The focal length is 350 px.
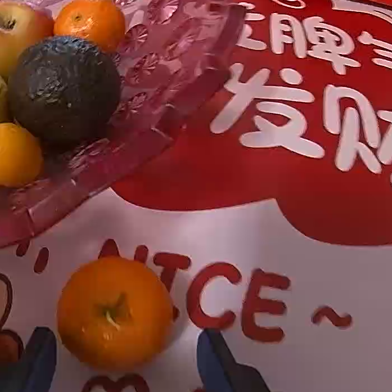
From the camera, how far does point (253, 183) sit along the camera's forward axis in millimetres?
179

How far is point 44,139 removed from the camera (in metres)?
0.151

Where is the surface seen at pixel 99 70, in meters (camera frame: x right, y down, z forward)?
(-0.042, -0.059, 0.147)

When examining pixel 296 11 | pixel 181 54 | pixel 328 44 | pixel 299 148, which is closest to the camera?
pixel 181 54

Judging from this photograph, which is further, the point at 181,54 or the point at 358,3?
the point at 358,3

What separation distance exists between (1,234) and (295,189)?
0.467 ft

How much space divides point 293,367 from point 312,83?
0.179 meters

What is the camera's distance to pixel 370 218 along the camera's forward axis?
0.170 m

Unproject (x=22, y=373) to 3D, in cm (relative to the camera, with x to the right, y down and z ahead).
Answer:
(-4.7, 4.9, 7.6)

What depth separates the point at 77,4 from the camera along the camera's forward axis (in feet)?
0.610

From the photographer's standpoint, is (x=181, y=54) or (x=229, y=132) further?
(x=229, y=132)

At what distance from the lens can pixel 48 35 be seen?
19.0cm

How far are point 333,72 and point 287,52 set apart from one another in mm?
37

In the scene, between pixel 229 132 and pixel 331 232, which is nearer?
pixel 331 232

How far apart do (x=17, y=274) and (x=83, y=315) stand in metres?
0.065

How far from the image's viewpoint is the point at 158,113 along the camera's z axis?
0.112m

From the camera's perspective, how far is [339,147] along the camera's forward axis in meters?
0.193

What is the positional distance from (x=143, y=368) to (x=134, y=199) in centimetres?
8.3

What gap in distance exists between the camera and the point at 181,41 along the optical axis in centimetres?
17.0

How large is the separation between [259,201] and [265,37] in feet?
0.489

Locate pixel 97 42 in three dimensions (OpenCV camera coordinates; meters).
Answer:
(-0.055, -0.096, 0.191)

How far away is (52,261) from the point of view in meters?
0.155

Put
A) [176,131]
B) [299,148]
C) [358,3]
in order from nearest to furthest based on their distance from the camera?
1. [176,131]
2. [299,148]
3. [358,3]
